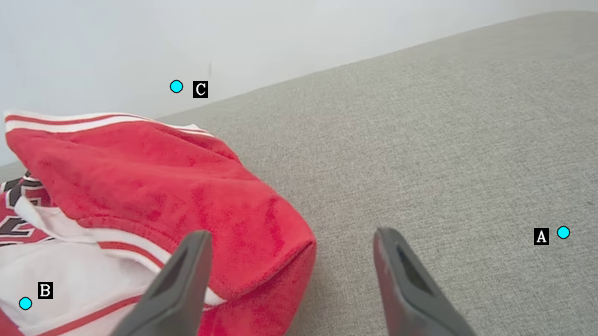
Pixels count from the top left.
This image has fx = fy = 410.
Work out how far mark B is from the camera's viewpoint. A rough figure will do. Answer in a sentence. It's 182 mm away.
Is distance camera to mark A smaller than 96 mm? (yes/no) No.
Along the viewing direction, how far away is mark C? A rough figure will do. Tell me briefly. Close to 663 mm.
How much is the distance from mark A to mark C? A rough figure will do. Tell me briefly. roughly 589 mm
